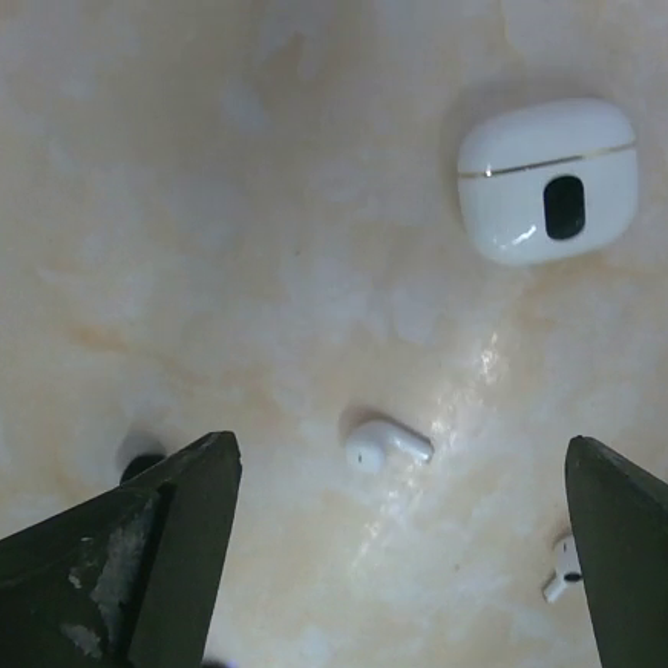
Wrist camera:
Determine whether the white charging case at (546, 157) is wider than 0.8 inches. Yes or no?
Yes
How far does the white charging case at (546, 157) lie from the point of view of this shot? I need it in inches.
7
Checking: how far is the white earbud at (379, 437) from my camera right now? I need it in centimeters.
23
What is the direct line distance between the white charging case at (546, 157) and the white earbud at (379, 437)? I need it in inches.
4
